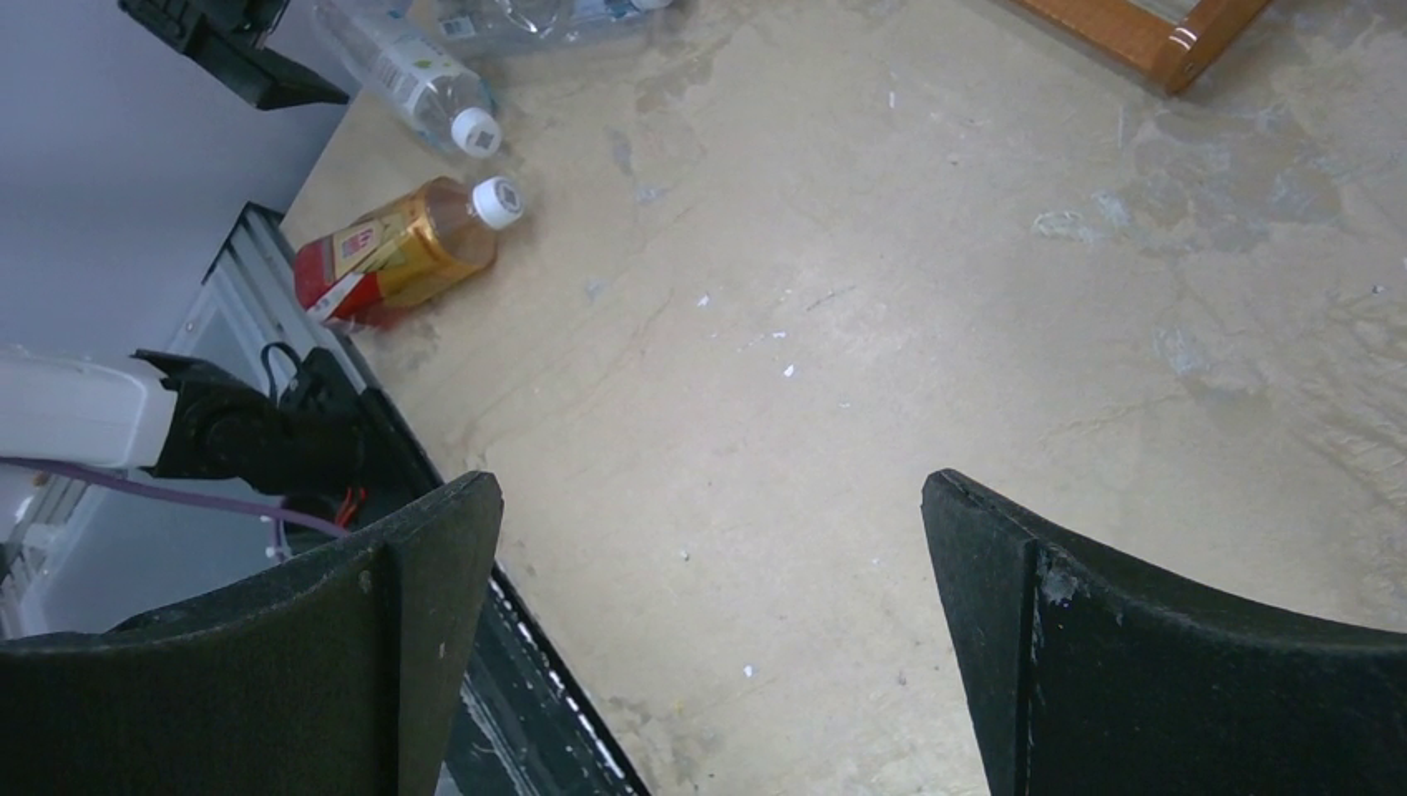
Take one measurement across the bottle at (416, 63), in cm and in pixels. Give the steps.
Actual size ≈ 5.1 cm
Edges: (386, 98), (435, 43)
Size in the image = √((435 - 386)² + (98 - 43)²) = 74 px
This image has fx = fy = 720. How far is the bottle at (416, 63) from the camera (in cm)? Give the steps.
Depth = focal length · actual size / size in the image = 720 · 5.1 / 74 = 49.6 cm
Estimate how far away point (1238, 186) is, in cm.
30.6
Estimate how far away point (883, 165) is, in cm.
38.4
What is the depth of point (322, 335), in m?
0.593
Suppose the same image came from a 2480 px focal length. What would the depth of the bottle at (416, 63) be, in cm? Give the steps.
Depth = focal length · actual size / size in the image = 2480 · 5.1 / 74 = 170.9 cm
